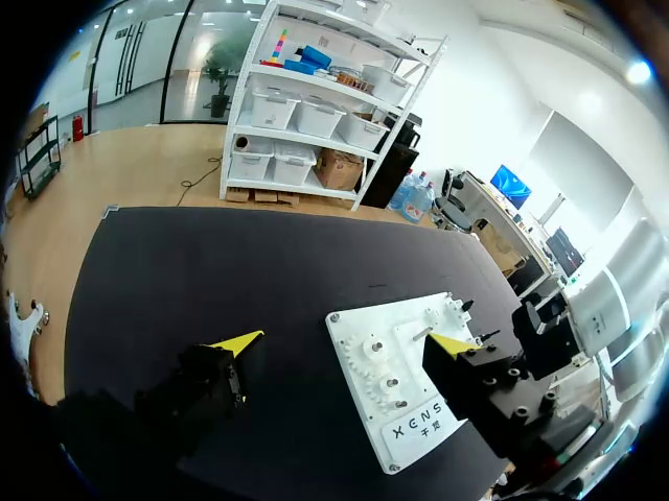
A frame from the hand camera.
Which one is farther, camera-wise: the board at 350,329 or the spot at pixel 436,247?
the spot at pixel 436,247
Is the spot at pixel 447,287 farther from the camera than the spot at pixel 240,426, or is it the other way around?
the spot at pixel 447,287
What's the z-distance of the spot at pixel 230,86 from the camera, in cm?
approx. 160.2 cm
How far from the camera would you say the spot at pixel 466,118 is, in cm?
approx. 194.8 cm
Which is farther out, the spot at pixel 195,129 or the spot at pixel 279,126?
the spot at pixel 195,129
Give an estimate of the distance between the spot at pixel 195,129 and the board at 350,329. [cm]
approx. 263.9 cm
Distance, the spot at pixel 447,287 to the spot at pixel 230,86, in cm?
approx. 265.1 cm
